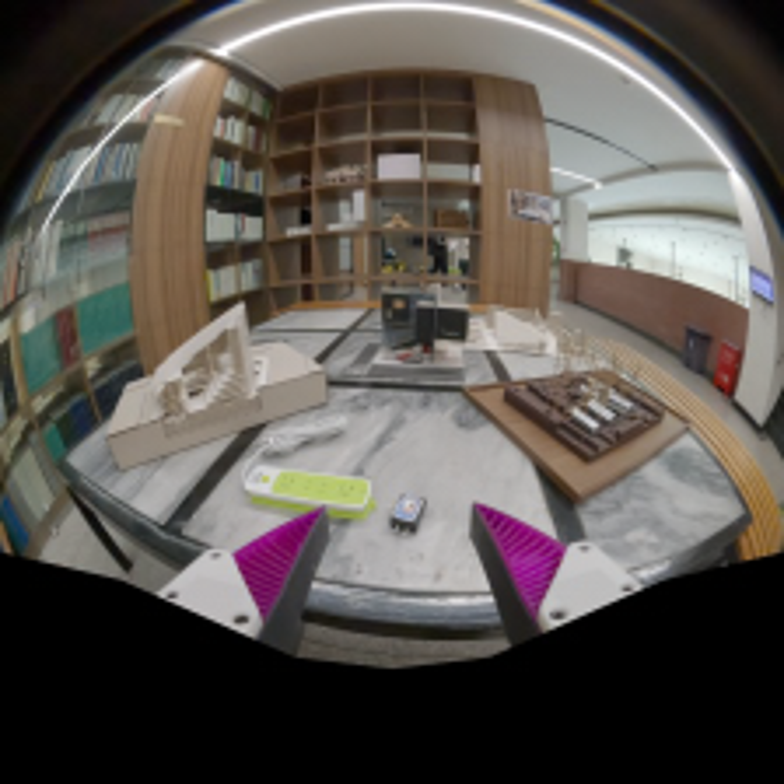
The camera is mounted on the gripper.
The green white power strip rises three centimetres from the table.
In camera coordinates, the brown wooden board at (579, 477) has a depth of forty-six centimetres.
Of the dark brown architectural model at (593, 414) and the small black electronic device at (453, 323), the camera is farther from the small black electronic device.
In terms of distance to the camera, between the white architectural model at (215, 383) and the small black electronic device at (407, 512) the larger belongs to the white architectural model.
